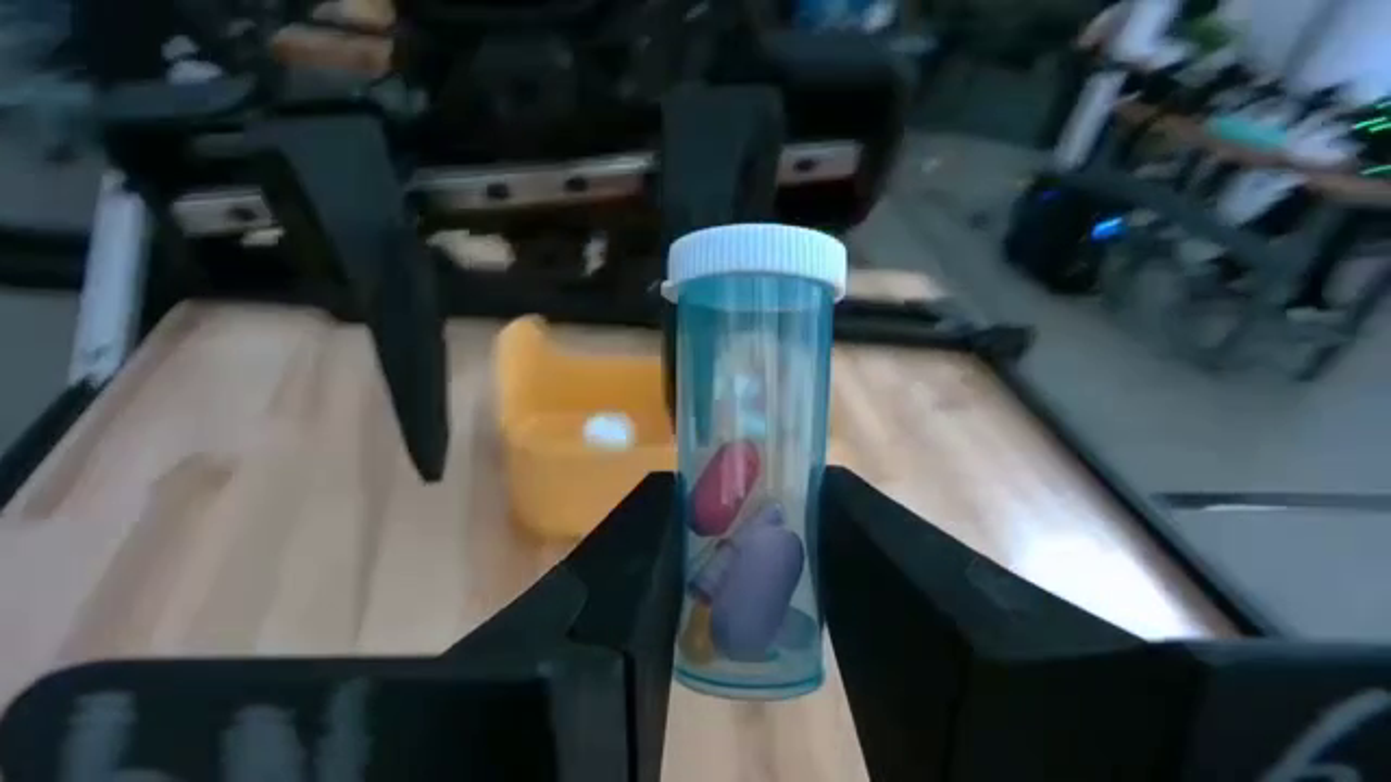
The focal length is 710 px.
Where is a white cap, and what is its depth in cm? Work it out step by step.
Pixel: (750, 248)
Edges: (668, 261), (846, 261)
Size in pixels = 846 - 668 = 178 px
Actual size ≈ 2.4 cm
Distance = focal length × actual size / size in pixels = 710 × 2.4 / 178 = 9.6 cm
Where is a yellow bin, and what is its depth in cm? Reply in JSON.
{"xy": [572, 478], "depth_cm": 38.2}
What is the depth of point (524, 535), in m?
0.415
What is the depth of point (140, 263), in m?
0.490
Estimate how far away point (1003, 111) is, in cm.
457.5
